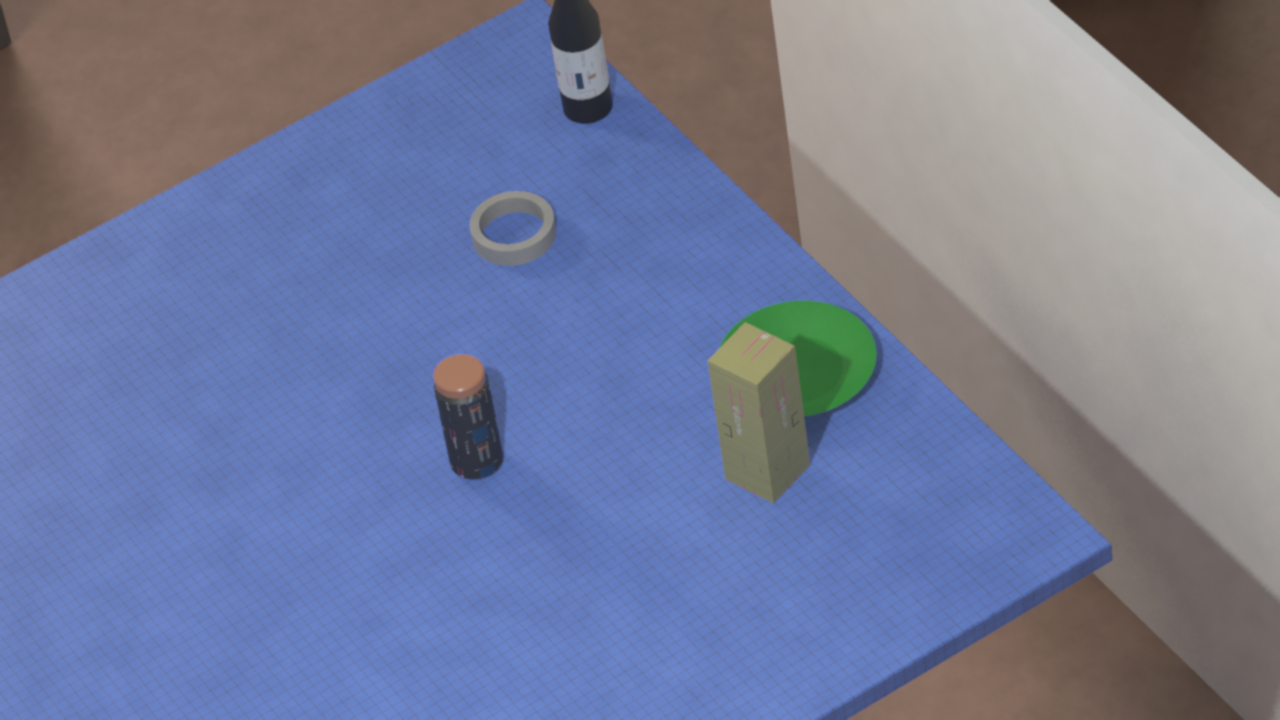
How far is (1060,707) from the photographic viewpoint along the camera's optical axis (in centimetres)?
601.3

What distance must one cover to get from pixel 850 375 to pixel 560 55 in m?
0.564

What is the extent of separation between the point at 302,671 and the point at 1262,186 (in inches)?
45.79

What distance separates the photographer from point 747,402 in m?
5.177

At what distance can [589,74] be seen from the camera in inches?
223.32

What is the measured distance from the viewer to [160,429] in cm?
546.2

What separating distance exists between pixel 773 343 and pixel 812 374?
0.229m

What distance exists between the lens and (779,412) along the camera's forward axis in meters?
5.206

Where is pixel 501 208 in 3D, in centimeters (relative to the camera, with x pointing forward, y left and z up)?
(562.9, 16.1, 17.6)

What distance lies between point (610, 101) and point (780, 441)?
66.0 centimetres

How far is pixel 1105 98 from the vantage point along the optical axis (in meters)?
5.454

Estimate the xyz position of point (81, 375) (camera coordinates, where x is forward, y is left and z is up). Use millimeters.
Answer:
(5535, 637, -18)

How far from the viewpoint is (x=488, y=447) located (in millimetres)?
5320

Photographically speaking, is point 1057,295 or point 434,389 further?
point 1057,295

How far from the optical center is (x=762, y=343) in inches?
204.01

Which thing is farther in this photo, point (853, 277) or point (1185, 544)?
point (853, 277)

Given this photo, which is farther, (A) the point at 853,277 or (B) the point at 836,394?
(A) the point at 853,277
